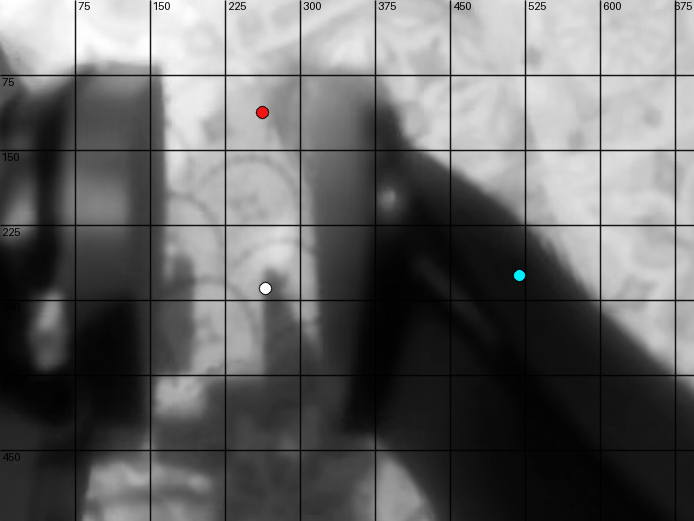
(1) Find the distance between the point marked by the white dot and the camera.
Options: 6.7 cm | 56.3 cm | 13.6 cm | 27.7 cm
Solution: 27.7 cm
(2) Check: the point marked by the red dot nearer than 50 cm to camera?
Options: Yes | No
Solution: Yes
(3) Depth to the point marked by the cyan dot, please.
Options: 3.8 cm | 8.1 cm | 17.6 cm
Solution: 8.1 cm
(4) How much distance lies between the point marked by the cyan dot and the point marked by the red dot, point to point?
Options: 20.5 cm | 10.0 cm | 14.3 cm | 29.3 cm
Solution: 20.5 cm
